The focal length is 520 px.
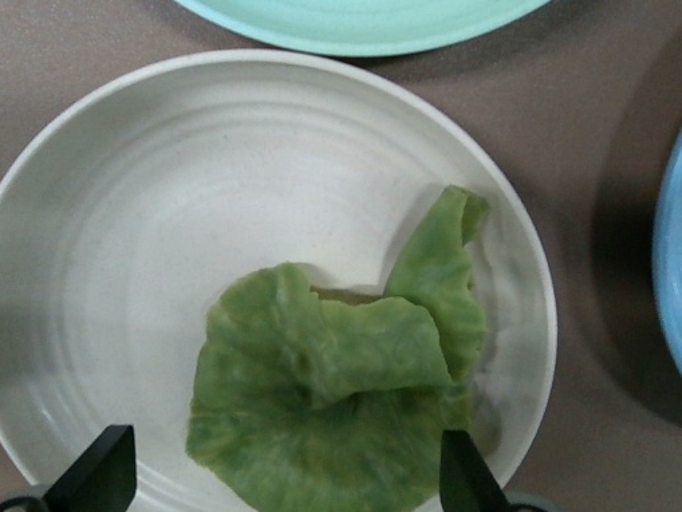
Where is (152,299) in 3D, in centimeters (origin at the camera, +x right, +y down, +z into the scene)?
(-7.0, 1.6, 19.0)

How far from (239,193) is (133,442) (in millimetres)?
86

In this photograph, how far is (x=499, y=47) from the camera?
0.560 feet

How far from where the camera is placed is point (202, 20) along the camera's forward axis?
168 mm

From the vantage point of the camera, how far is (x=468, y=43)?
170 mm

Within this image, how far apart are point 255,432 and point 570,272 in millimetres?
131

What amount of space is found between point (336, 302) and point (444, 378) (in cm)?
4.4

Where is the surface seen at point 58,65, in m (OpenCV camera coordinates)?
(-0.096, -0.065, 0.172)

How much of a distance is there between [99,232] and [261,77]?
3.17 inches

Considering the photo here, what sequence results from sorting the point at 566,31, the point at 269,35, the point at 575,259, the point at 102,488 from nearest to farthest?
1. the point at 102,488
2. the point at 269,35
3. the point at 566,31
4. the point at 575,259

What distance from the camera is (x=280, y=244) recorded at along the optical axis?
185mm

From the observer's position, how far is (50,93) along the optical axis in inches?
6.85

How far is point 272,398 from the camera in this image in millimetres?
192

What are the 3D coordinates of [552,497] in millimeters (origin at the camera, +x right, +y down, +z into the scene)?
(89, 101, 219)

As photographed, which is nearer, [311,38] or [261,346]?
[311,38]

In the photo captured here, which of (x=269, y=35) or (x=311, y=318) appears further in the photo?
(x=311, y=318)

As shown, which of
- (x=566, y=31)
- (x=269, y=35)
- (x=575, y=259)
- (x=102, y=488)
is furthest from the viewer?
(x=575, y=259)

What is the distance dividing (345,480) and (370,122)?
0.433 ft

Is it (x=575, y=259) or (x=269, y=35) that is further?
(x=575, y=259)

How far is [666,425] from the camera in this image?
210 mm

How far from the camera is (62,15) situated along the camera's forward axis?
167 millimetres

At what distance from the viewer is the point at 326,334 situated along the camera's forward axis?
6.91 inches

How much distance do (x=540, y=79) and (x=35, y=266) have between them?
7.26 inches
